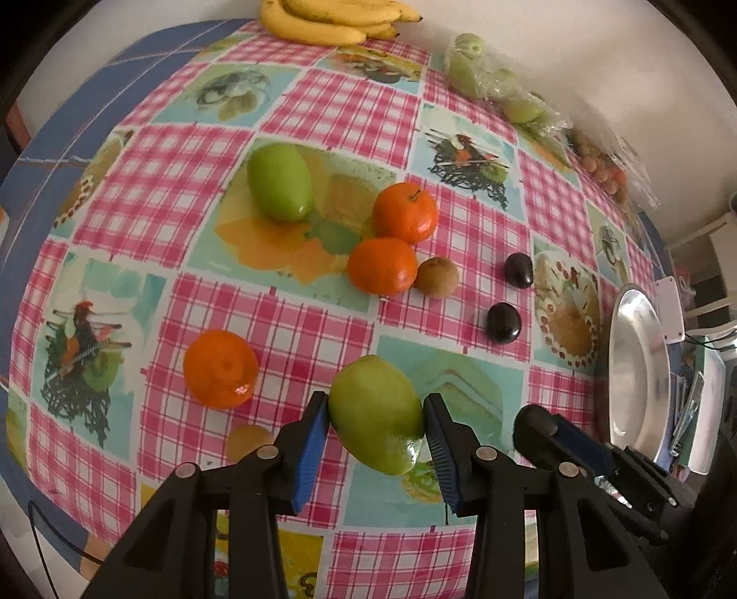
### what depth is the green mango at
Use cm.
10.2

### what depth is the brown kiwi at
Use cm.
15.6

### Before I do anything, I need to know how wide the green mango is. Use cm.
3.7

